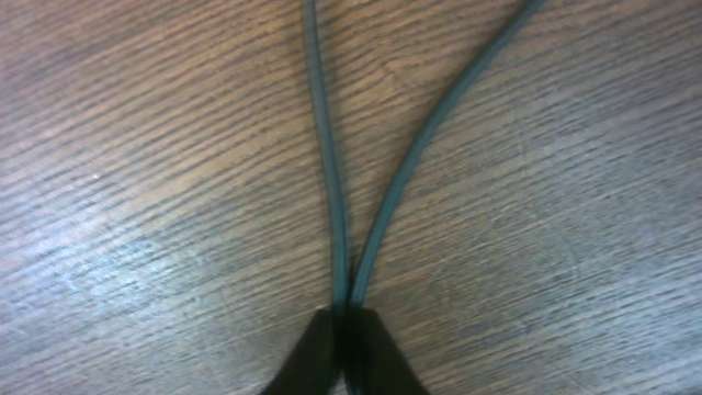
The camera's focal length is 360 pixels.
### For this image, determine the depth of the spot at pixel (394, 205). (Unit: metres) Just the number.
0.098

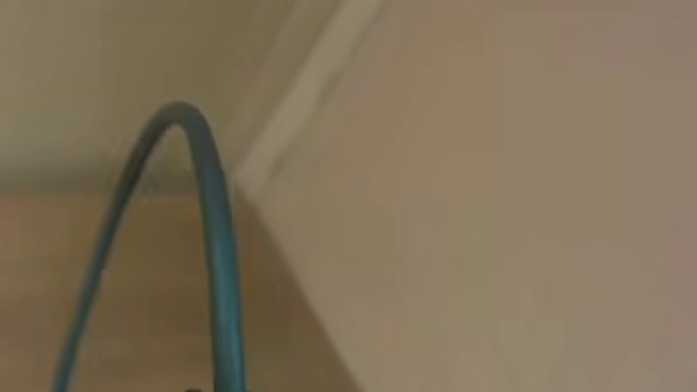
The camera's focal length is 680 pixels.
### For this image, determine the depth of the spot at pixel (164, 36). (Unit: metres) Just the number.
0.388

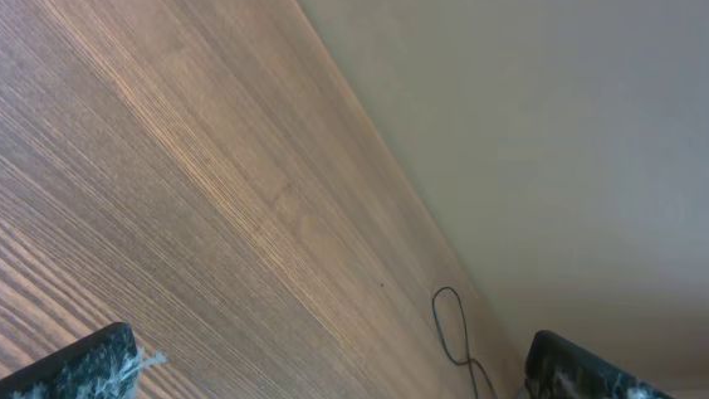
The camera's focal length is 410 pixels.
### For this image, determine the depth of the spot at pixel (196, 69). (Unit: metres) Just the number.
0.370

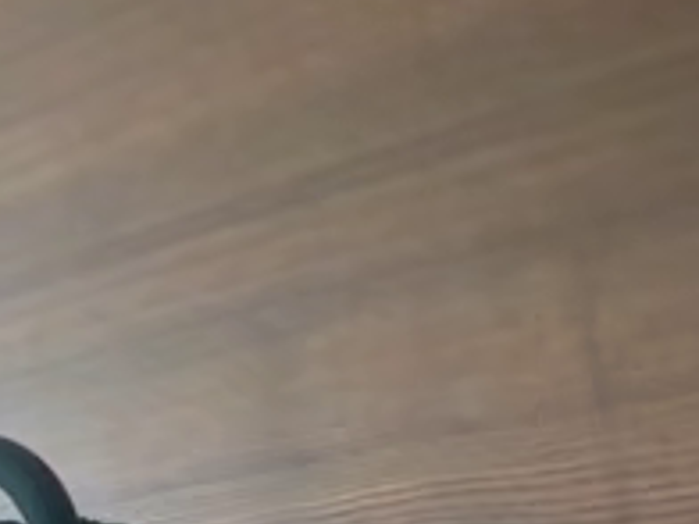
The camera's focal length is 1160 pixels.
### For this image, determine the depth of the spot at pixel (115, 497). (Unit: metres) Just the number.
0.430

